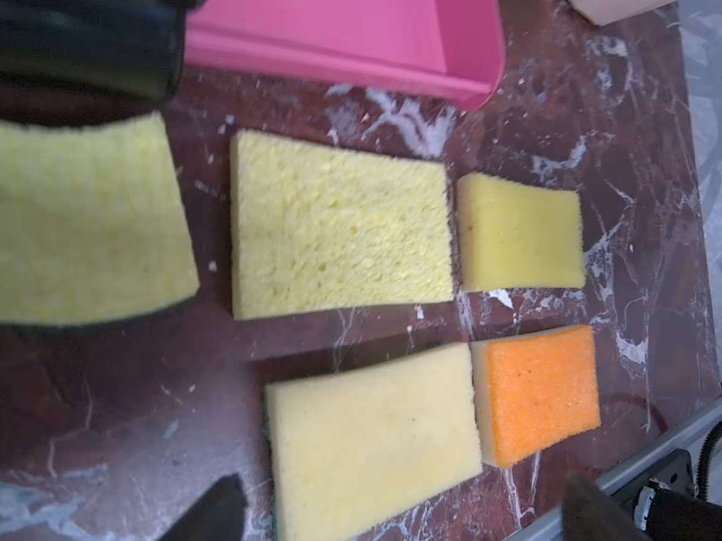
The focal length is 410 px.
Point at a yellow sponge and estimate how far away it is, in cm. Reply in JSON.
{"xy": [339, 216], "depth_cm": 20.3}
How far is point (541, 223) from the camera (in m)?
0.293
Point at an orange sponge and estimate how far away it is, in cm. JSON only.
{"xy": [534, 374], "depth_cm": 27.3}
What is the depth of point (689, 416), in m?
0.458
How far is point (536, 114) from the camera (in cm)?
33.4
